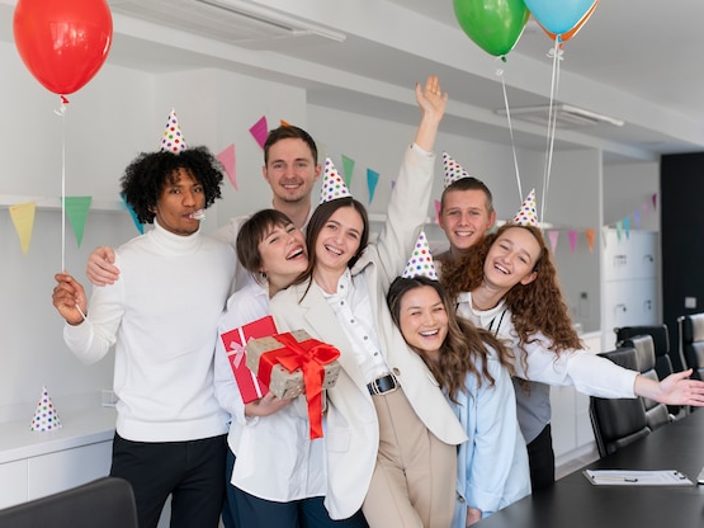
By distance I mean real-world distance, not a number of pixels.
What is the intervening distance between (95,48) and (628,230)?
631 centimetres

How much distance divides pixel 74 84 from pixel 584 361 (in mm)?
1654

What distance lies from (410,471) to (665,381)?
740mm

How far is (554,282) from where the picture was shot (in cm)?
281

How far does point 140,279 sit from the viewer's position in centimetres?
257

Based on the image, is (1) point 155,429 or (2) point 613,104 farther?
(2) point 613,104

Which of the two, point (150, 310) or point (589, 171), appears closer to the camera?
point (150, 310)

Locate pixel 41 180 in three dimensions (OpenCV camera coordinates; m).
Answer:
(-1.18, -0.32, 3.45)

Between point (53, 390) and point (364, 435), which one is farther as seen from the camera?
point (53, 390)

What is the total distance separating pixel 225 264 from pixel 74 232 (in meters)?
1.01

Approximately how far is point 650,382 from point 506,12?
4.07 ft

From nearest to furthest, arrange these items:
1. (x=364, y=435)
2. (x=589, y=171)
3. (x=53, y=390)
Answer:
(x=364, y=435)
(x=53, y=390)
(x=589, y=171)

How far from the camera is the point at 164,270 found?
2.61 m

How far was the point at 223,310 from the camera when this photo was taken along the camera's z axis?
107 inches

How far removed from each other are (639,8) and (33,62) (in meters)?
2.76

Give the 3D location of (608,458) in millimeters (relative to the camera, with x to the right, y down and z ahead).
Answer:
(757, 575, 2690)

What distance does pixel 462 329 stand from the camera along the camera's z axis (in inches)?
103

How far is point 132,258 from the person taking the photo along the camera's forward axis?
258 centimetres

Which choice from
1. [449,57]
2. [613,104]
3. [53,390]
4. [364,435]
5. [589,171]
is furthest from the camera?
[589,171]

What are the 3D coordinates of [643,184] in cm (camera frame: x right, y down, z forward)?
(270, -73, 842)

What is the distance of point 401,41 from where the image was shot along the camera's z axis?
3864mm

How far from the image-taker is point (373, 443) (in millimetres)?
2410

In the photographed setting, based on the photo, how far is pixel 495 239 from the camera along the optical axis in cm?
281
